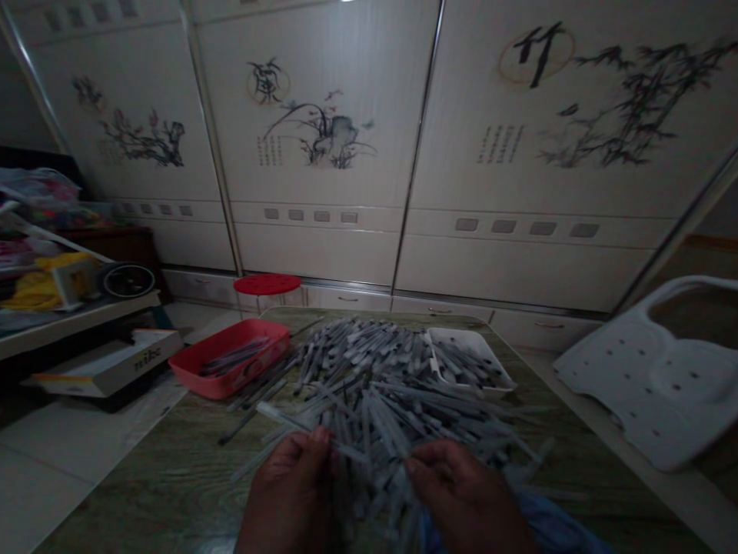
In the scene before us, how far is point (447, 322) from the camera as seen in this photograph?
754mm

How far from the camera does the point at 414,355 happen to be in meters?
0.509

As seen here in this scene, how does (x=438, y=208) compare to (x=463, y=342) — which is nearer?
(x=463, y=342)

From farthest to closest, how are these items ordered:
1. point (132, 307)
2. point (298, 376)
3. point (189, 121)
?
point (189, 121), point (132, 307), point (298, 376)

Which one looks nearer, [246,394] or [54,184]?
[246,394]

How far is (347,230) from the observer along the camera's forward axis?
128.5 centimetres

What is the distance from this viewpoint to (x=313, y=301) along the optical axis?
149.0 centimetres

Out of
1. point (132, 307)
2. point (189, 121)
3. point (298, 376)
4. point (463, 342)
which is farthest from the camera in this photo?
point (189, 121)

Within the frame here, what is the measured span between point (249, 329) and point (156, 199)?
5.002ft

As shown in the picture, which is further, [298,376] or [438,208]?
[438,208]

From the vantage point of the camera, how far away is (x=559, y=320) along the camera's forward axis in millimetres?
1295

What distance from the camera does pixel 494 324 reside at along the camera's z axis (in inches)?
52.24

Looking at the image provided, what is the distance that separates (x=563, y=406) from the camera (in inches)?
17.65

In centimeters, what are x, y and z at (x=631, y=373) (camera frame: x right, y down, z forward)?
(97.5, 48.0, 97.5)

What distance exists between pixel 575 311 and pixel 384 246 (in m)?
1.035

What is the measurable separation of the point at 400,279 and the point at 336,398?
0.992 metres

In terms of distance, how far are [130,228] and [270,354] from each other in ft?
5.284

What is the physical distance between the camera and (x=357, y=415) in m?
0.366

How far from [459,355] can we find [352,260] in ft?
3.118

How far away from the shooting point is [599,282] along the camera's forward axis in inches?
46.80

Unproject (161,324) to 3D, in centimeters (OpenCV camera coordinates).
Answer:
(-113.4, 34.3, 125.1)

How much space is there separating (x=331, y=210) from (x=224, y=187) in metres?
0.624

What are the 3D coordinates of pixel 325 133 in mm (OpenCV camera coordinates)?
(-194, -827, 1092)
